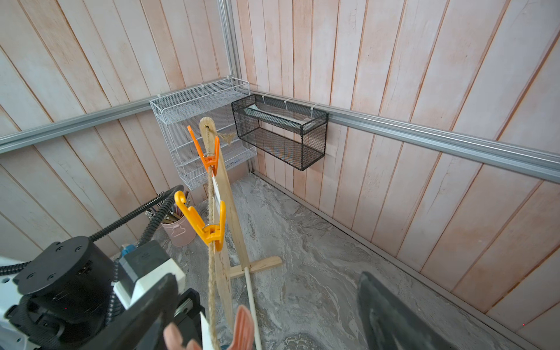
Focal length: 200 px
From where the picture was taken, the yellow clothespin at (211, 237) is about 19.1 cm away.
To line up with the yellow clothespin at (211, 237), the gripper must shift left.
